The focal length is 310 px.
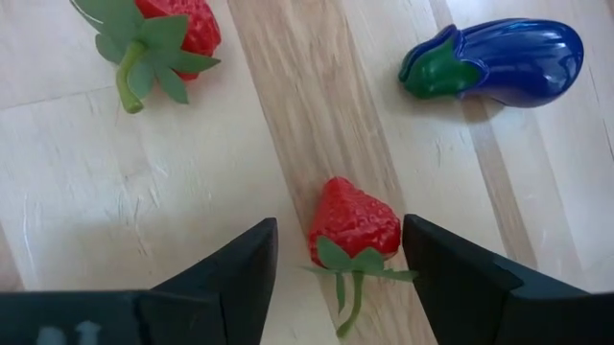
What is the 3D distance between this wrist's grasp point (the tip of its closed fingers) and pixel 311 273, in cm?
2.3

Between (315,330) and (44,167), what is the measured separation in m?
0.108

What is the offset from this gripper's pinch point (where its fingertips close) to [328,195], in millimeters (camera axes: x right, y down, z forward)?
(-3, -12, 4)

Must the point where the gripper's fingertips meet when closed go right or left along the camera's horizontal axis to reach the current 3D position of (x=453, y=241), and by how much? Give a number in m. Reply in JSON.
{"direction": "right", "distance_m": 0.028}

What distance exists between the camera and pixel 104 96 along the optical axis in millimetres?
104

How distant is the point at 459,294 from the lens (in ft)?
0.236

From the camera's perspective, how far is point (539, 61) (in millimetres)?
120

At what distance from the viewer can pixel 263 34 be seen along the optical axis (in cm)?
12.0

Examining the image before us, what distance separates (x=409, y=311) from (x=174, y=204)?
103mm

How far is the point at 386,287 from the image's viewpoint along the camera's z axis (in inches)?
5.03

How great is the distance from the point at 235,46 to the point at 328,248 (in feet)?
0.269

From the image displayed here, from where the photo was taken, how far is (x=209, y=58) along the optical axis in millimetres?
94

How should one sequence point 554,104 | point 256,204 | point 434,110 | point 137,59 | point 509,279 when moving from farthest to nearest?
point 554,104 → point 434,110 → point 256,204 → point 137,59 → point 509,279

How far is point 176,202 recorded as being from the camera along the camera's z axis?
0.354 feet

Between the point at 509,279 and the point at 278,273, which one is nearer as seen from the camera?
the point at 509,279

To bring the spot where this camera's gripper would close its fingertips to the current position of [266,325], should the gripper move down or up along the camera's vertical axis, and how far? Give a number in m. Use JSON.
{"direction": "down", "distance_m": 0.036}

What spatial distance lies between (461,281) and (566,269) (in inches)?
5.13

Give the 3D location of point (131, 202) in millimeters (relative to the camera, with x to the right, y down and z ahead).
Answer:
(-60, 9, 104)

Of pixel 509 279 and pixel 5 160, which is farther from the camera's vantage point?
pixel 5 160

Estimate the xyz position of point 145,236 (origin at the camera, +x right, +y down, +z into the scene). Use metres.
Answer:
(-0.056, 0.020, 0.104)

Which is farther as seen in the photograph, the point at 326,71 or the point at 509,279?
the point at 326,71

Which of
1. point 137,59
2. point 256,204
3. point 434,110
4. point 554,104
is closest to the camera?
point 137,59

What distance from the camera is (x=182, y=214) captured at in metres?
0.108

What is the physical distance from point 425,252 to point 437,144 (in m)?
0.067

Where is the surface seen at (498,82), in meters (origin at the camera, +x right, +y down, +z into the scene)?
(0.074, -0.037, 0.122)

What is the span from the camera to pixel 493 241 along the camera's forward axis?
0.144 metres

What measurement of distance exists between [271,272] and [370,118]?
0.247 ft
